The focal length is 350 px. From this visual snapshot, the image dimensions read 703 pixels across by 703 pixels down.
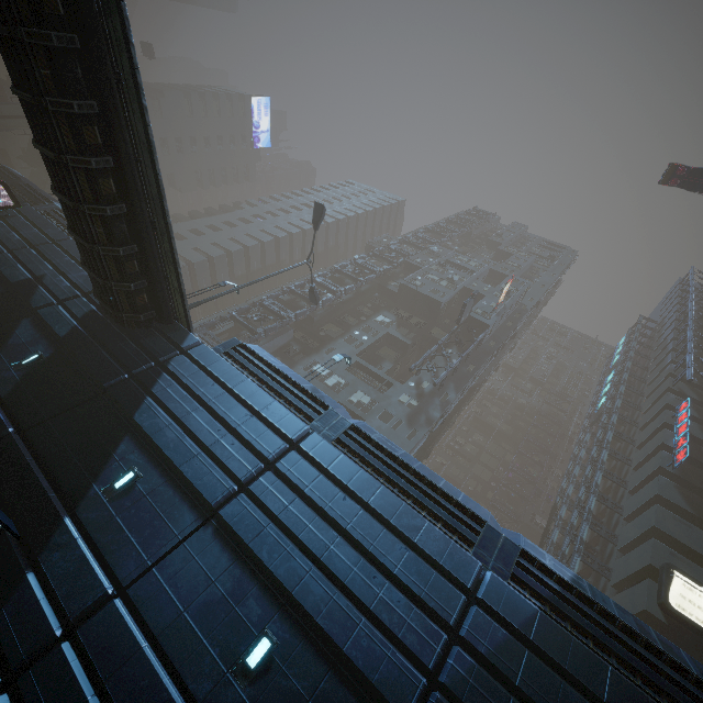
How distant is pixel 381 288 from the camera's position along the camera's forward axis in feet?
150

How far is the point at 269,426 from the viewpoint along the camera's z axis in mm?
11320

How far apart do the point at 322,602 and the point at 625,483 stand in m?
33.5

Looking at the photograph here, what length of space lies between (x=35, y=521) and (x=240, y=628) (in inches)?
216

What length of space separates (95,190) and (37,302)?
7001 millimetres

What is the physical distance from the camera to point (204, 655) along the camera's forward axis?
276 inches

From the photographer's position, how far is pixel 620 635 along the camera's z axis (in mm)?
8328

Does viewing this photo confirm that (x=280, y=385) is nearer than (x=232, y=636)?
No

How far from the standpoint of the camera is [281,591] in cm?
794

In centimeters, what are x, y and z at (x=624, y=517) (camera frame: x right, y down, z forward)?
(2112, 1288, 2720)

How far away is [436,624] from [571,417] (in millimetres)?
73756

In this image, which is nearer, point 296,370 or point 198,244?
point 296,370

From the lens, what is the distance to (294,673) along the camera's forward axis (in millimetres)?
6957

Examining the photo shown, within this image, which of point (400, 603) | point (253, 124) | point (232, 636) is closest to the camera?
point (232, 636)

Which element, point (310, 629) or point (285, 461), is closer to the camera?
point (310, 629)

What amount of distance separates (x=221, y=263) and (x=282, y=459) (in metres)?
46.2

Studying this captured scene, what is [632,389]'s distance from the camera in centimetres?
4000

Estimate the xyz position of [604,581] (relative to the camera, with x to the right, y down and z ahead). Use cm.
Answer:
(1765, 1604, 2450)

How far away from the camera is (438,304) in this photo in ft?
136

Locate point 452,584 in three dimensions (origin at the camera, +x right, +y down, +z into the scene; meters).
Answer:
(2.39, 5.56, 8.38)

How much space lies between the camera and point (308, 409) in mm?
12430

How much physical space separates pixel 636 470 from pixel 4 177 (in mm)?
55436

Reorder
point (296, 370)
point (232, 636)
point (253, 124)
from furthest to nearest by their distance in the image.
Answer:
point (253, 124) → point (296, 370) → point (232, 636)
